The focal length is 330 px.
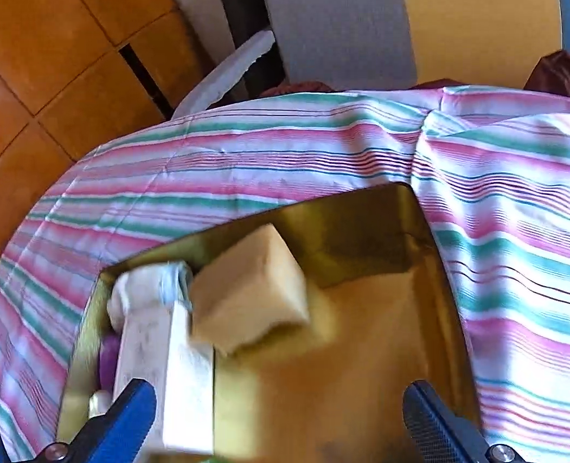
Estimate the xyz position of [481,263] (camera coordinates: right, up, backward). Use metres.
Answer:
(0.137, -0.017, -0.204)

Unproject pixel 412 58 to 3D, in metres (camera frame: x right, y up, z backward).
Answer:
(0.313, 0.443, -0.710)

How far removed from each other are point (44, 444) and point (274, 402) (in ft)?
0.895

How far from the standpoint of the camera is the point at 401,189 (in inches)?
8.19

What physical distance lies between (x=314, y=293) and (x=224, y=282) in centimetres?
6.7

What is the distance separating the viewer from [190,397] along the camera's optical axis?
190mm

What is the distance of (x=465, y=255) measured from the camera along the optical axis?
0.699 ft

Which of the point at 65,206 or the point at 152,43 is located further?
the point at 152,43

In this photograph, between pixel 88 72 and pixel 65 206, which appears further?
pixel 88 72

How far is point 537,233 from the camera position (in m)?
0.203

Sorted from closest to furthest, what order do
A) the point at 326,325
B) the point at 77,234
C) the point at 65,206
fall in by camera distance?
the point at 326,325 → the point at 77,234 → the point at 65,206

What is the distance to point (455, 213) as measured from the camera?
236 millimetres

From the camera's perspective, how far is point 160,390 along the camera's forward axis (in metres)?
0.172

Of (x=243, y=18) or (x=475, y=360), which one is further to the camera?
(x=243, y=18)

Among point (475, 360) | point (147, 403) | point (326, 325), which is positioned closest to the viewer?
point (147, 403)

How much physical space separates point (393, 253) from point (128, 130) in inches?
41.79

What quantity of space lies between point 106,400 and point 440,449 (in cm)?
23.4

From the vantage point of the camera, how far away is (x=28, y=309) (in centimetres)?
38.9

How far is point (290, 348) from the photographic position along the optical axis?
0.718 ft

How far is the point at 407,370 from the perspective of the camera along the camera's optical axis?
0.587 feet

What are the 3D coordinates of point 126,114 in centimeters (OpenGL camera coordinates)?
(-52.8, 41.9, -100.2)

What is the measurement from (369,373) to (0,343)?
1.867ft

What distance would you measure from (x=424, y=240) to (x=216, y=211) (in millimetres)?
214
